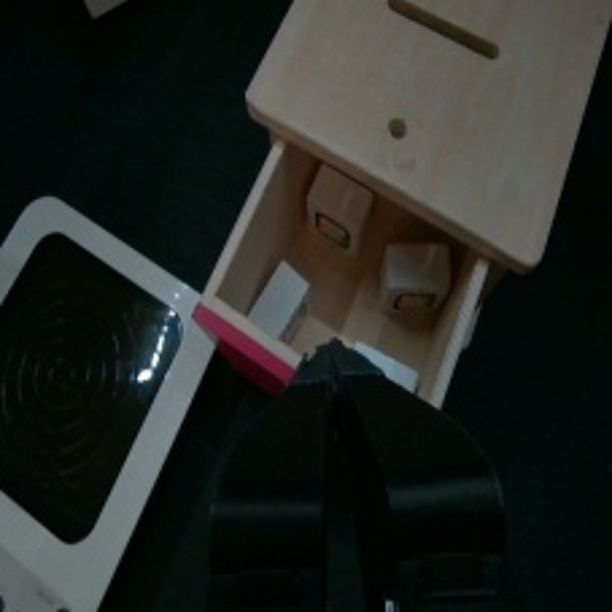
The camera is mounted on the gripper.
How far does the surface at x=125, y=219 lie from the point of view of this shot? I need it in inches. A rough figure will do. 11 inches
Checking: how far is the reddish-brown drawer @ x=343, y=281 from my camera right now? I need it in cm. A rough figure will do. 27 centimetres
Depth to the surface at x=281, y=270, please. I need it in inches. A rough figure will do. 10 inches
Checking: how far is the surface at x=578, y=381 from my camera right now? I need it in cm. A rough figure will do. 26 centimetres
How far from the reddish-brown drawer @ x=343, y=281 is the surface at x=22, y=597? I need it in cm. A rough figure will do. 22 centimetres
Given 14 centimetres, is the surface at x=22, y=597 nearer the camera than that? No
